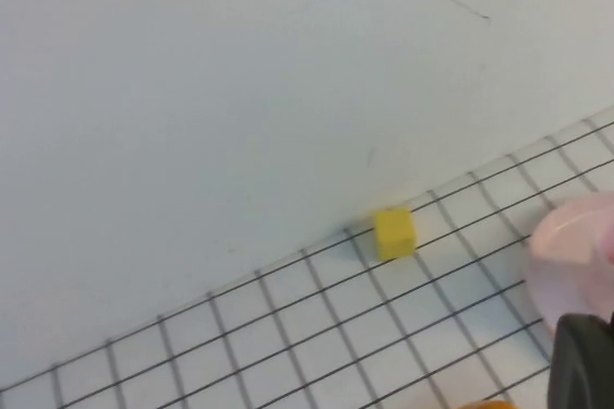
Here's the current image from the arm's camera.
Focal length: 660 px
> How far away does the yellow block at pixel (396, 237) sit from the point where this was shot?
It's 645 mm away.
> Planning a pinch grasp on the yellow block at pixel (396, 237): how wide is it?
About 37 mm.
